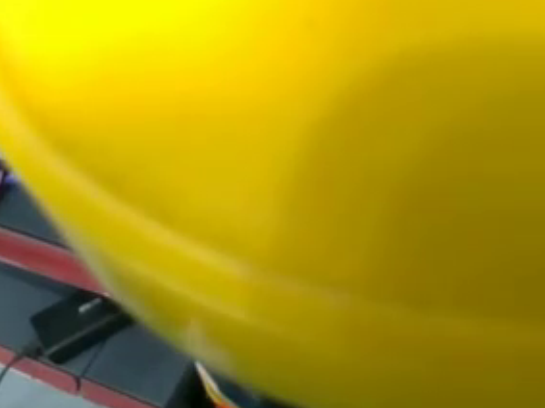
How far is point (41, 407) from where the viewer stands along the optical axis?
122.7cm

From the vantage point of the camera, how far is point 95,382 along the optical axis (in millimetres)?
1124

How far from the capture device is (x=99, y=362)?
3.742ft

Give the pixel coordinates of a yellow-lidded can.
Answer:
(457, 156)

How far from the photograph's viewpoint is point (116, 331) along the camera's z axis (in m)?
1.161

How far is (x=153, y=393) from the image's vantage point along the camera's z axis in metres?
1.082
